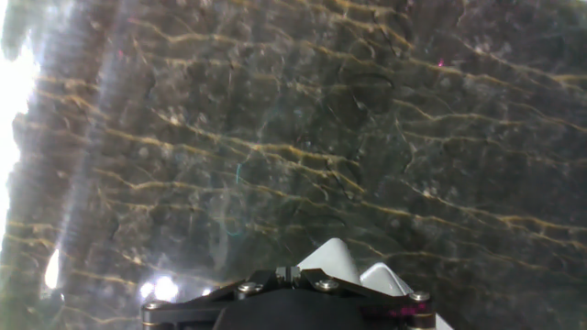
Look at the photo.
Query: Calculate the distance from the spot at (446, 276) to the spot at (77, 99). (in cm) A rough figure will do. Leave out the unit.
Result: 39
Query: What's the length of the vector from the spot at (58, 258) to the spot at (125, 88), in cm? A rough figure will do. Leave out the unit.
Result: 18
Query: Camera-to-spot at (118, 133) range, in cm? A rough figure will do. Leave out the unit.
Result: 39
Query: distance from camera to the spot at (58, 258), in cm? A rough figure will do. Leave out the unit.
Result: 40
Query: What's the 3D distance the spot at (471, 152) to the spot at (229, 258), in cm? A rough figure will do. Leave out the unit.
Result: 26
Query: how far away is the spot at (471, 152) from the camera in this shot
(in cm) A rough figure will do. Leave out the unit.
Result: 40
